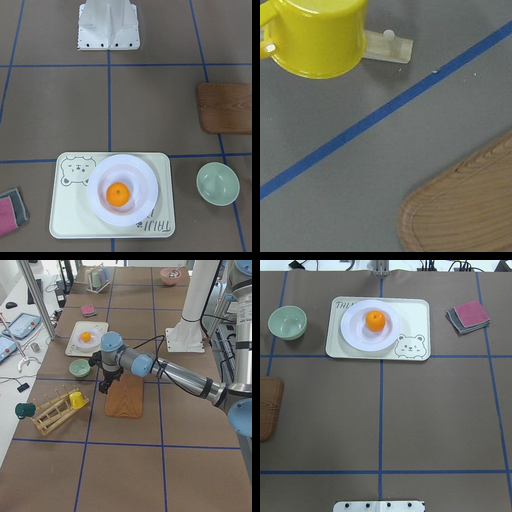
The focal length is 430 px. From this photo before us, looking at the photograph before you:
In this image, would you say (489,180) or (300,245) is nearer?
(489,180)

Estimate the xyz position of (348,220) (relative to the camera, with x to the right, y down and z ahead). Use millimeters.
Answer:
(-31, 81, 381)

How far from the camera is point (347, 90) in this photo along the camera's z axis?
390 mm

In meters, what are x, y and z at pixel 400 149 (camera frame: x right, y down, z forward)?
(0.012, 0.020, 0.379)

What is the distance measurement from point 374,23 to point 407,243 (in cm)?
19.3

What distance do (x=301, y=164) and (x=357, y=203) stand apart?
0.06 metres

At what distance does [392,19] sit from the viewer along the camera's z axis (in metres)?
0.39

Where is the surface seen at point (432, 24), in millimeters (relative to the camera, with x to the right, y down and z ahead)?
(41, -91, 383)

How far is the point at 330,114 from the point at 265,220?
0.346 feet

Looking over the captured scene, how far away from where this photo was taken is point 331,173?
38.6 cm

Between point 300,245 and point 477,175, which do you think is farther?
point 300,245

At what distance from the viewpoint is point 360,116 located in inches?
15.22

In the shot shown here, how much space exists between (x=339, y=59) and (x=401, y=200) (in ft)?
0.44

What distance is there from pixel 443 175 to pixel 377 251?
0.09 m

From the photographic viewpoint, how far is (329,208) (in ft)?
1.26

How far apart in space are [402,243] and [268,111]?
0.16 metres

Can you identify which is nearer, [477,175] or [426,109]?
[477,175]

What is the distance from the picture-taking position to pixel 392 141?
14.99 inches

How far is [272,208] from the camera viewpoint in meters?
0.39

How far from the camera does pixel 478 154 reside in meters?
0.36

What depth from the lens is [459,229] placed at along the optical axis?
0.35 m
